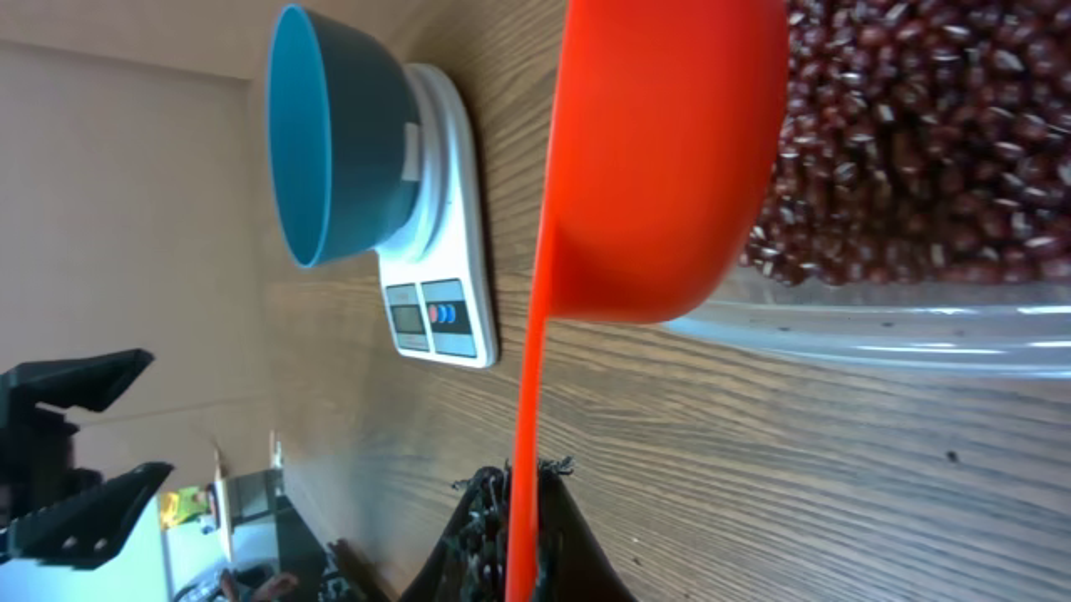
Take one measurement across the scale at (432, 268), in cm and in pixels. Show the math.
Actual span ≈ 20.9 cm
Opposite edges: (410, 64), (444, 361)
Span in the image = √((444 - 410)² + (361 - 64)²) = 299 px
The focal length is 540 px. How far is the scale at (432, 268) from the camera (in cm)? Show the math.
Depth = focal length · actual span / span in the image = 540 · 20.9 / 299 = 37.7 cm
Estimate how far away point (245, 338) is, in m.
1.07
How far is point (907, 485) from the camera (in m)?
0.17
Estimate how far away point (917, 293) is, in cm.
13.4
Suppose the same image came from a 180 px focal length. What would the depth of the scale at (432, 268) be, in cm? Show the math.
Depth = focal length · actual span / span in the image = 180 · 20.9 / 299 = 12.6 cm
